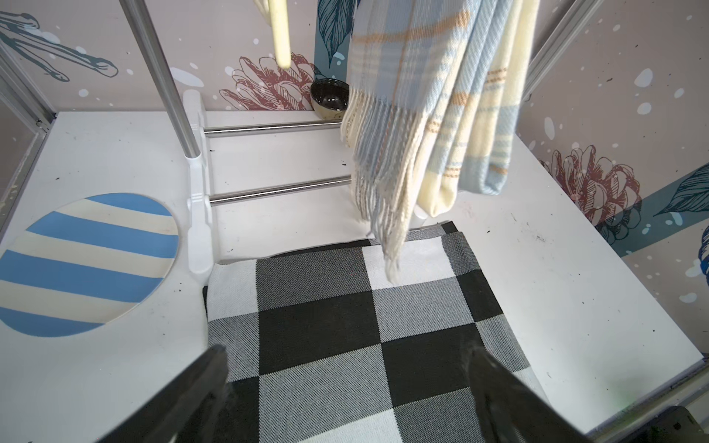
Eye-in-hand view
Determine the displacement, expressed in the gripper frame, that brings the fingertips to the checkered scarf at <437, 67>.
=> 0.066m right; 0.098m up; 0.154m forward
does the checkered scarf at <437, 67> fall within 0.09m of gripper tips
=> no
